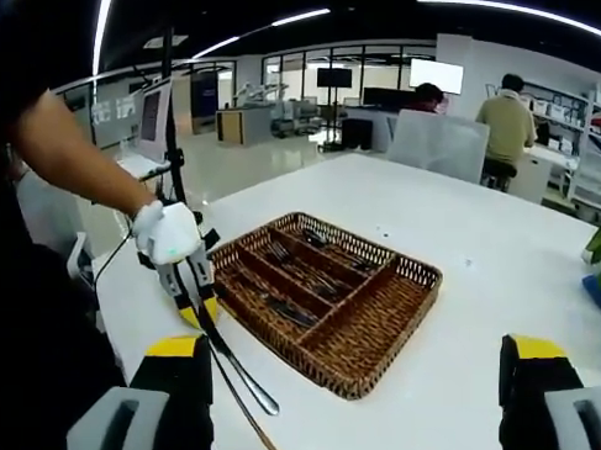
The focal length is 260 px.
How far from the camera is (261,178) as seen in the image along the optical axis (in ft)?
11.462

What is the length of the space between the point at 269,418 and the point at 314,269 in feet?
0.938

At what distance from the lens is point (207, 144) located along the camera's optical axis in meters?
5.615

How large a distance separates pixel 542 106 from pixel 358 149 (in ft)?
11.825

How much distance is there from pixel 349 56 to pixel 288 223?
5854 mm

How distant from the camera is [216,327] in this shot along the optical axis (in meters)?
0.378

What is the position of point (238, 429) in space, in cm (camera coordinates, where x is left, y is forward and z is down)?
(8.7, 23.4, 23.8)

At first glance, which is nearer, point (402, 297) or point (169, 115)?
point (402, 297)

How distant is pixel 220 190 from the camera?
3.193 meters

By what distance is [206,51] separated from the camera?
514.3 centimetres

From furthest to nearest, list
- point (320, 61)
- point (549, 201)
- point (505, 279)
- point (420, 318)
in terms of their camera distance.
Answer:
1. point (320, 61)
2. point (549, 201)
3. point (505, 279)
4. point (420, 318)

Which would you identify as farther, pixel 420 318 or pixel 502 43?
pixel 502 43

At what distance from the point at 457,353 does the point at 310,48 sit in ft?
21.398

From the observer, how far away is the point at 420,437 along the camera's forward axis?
0.654ft

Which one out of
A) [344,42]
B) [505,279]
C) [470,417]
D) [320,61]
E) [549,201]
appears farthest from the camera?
[320,61]

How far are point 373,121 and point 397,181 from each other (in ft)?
12.656

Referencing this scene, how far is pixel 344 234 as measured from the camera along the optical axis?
51.5 centimetres

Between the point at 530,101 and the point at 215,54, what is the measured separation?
7.028m

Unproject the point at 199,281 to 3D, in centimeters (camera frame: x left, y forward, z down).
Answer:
(15.1, 35.8, 8.1)

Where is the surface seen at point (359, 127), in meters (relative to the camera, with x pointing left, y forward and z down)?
(-1.021, 4.414, -1.775)

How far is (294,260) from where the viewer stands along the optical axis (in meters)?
0.507

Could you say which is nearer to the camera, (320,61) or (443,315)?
(443,315)

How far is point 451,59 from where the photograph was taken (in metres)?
3.716
